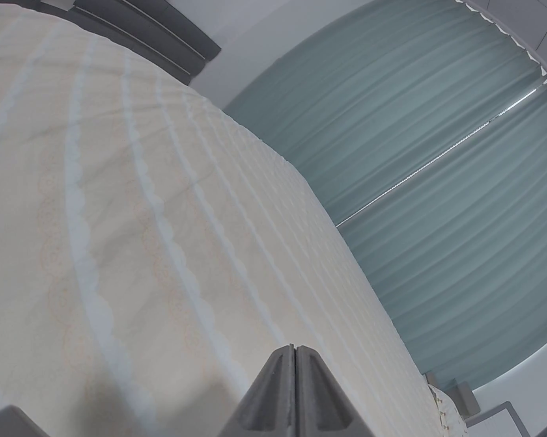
Can you tell how far the spot at <381, 322> is from the camera? It's about 66.1 centimetres away.
Which one's nearer, the spot at <301, 88> or the spot at <442, 127>? The nearer one is the spot at <442, 127>.
If I'm looking through this camera, how far away is the spot at <419, 398>? The camera is 49.2 centimetres from the spot at <419, 398>.
checking depth order, the spot at <175, 316> or the spot at <388, 122> nearer the camera? The spot at <175, 316> is the nearer one.
Guess how far the spot at <238, 205> is from the lens. I'd say 33.1 centimetres.
Give the 3D distance separating the spot at <419, 398> and the spot at <388, 122>. Straight line: 164.3 centimetres.
